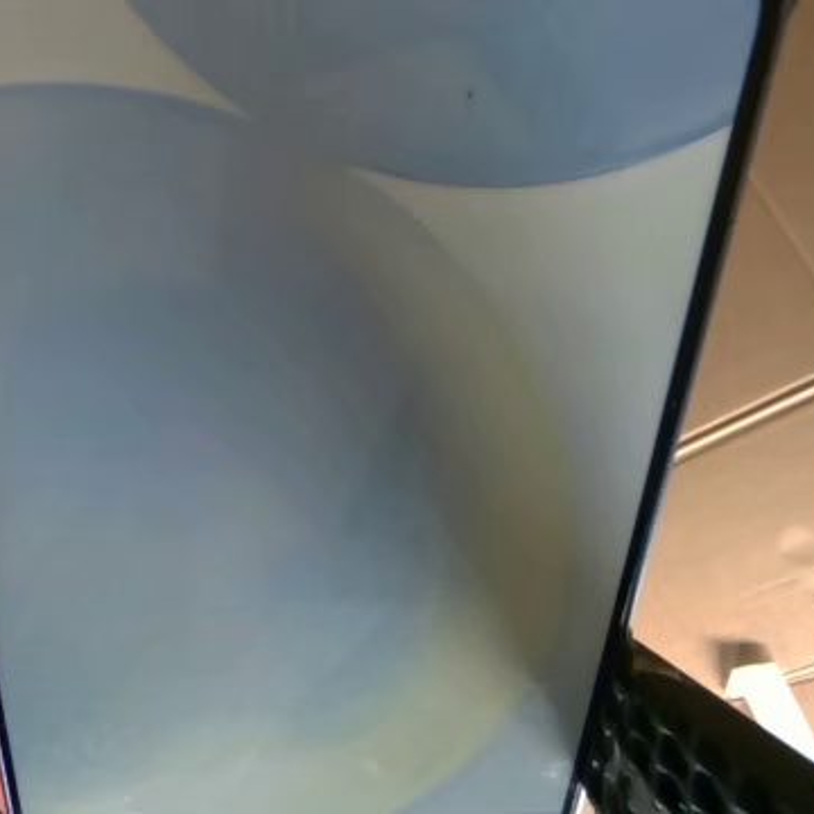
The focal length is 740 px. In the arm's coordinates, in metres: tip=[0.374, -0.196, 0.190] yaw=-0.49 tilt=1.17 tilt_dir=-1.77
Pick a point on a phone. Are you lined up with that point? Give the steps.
Phone: at (317, 234)
Going straight down, the gripper lands at: (300, 668)
Error right in the picture ≈ 0.028 m
Error up in the picture ≈ 0.031 m
Picture right, in the arm's axes = (cos(yaw), sin(yaw)) = (cos(-0.49), sin(-0.49)) = (0.882, -0.471)
Picture up, in the arm's axes = (-sin(yaw), cos(yaw)) = (0.471, 0.882)
Move = error right × picture right + error up × picture up = 0.028 × (0.882, -0.471) + 0.031 × (0.471, 0.882) = (0.039, 0.014) m
Target = tip + move = (0.374, -0.196) + (0.039, 0.014) = (0.413, -0.182) m
Distance to move = √(0.039² + 0.014²) = 0.041 m
Lined up (within 0.02 m)? 0.041 ≥ 0.02, so no
